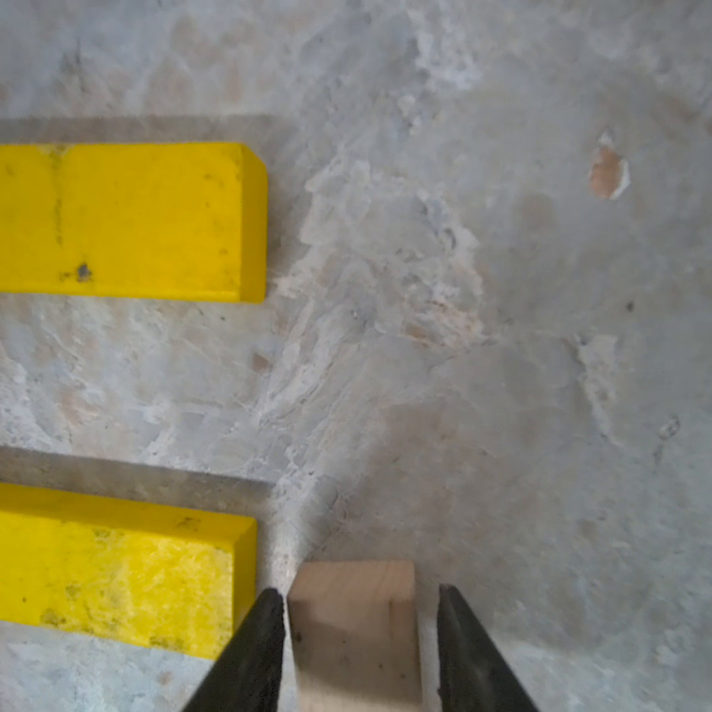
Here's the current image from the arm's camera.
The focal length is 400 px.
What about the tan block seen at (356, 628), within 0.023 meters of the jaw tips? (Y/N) Y
